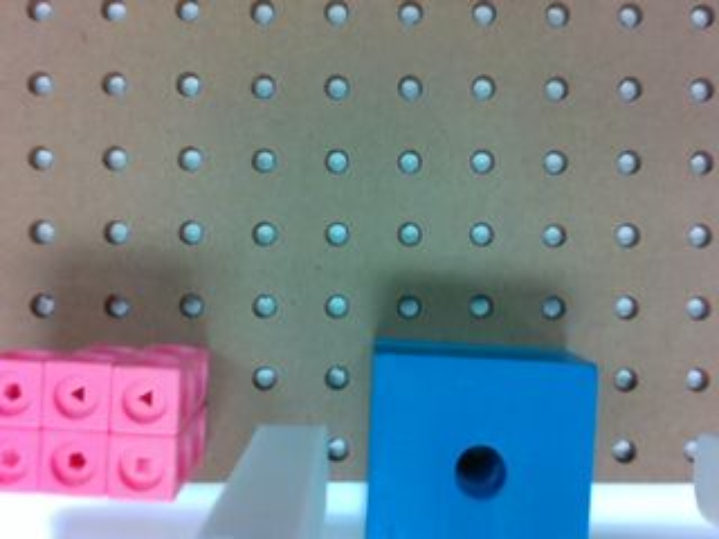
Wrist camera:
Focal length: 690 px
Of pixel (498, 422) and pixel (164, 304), pixel (498, 422) is higher.
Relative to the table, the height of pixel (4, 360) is 3.8 cm.
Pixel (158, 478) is 3.7 cm above the table.
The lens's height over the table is 23.5 cm.
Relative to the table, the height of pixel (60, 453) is 3.6 cm.
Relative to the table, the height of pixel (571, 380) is 3.1 cm.
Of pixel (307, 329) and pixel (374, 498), pixel (374, 498) is higher.
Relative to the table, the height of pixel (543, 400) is 3.1 cm.
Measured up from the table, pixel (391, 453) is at 3.2 cm.
